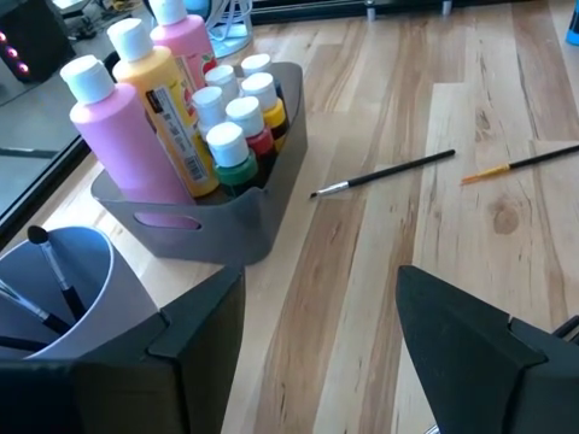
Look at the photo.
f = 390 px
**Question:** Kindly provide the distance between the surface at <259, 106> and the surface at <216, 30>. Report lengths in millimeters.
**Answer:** 381

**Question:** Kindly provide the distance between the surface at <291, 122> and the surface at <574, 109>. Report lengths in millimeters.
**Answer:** 274

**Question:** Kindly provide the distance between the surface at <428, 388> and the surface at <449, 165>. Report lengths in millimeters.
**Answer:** 309

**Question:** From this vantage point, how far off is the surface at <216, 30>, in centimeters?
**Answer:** 61.2

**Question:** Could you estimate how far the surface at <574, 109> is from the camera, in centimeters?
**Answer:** 37.5

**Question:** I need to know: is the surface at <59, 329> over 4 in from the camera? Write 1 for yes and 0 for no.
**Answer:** 1

